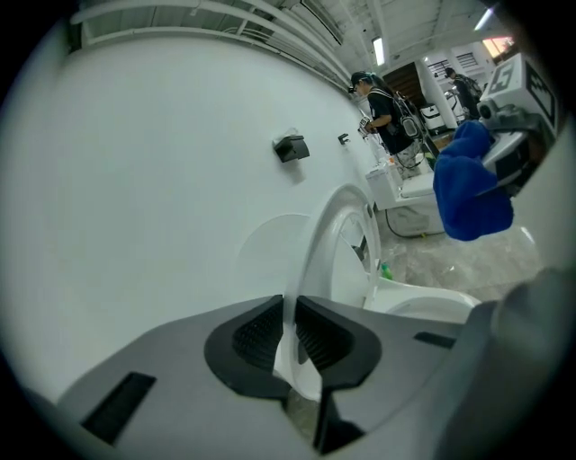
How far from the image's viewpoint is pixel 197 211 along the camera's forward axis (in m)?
0.41

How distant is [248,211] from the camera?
535 mm

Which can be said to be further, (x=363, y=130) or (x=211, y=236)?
(x=363, y=130)

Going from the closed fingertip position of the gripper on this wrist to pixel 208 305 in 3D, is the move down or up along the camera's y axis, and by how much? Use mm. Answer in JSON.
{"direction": "down", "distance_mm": 199}

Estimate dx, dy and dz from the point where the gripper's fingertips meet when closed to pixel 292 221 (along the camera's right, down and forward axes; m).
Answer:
(0.001, -0.072, 0.210)

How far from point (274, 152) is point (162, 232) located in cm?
63.4

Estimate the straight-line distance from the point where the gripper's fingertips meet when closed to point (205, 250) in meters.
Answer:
0.41

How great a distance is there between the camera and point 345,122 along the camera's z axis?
1.72 m

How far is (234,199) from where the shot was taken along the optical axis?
0.50 meters

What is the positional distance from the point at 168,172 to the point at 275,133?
61.4 cm

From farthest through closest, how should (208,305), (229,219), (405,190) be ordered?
(405,190)
(229,219)
(208,305)

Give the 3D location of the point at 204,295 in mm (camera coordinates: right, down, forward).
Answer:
(-273, 217, 378)

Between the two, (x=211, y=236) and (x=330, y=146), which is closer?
(x=211, y=236)

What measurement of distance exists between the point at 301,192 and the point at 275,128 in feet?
1.41

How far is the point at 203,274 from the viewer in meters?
0.39

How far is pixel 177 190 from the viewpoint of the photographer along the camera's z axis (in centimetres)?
37.0

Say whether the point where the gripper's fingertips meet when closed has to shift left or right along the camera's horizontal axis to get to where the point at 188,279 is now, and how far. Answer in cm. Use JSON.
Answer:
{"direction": "left", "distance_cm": 32.2}

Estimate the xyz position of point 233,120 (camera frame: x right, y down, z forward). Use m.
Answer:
(-0.268, -0.532, 0.534)

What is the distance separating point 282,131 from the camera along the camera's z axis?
744mm

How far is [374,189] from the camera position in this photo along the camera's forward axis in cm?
95.3

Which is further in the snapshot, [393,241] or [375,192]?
[393,241]

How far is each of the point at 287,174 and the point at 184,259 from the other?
0.61 meters

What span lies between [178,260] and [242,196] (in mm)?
331

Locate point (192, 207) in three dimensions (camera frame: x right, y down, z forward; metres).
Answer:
(-0.322, -0.074, 0.397)

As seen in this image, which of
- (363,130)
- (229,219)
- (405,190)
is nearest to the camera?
(229,219)

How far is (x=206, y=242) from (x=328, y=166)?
1.04 metres

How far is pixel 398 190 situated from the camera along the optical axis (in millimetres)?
918
